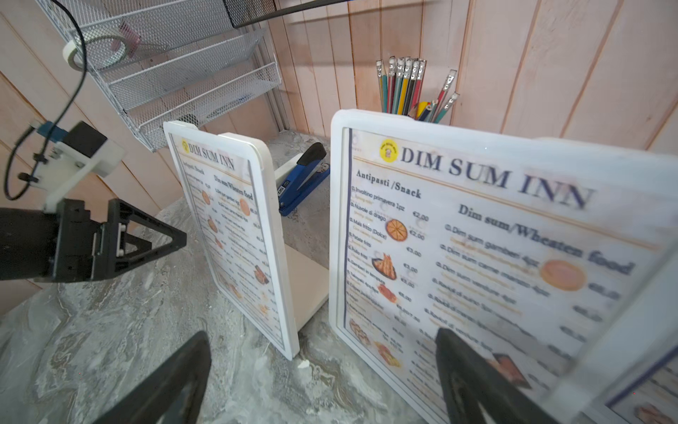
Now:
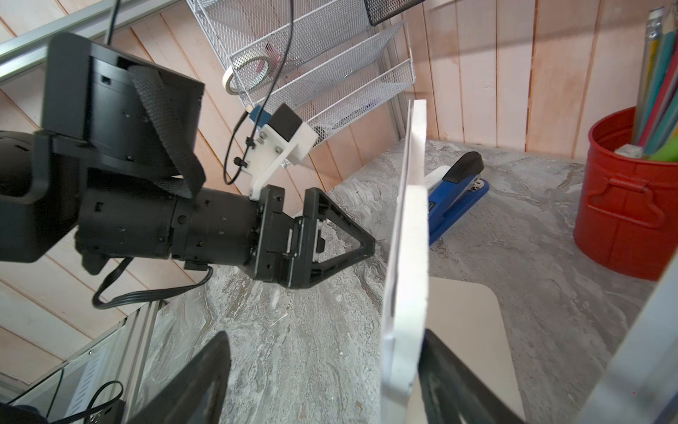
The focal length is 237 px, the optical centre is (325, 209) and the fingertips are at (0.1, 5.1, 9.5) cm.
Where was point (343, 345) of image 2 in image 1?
[212, 300]
